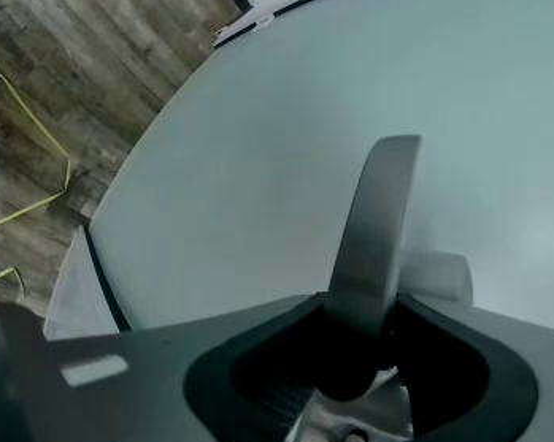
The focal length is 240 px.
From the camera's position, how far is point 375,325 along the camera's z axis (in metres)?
0.081

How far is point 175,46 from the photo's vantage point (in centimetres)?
76.7

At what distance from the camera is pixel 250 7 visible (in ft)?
2.661

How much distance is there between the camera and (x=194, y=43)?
801mm

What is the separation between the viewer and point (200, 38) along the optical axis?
31.81 inches

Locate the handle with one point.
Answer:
(378, 224)

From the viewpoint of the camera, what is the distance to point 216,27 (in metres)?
0.824

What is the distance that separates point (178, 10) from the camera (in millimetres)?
717
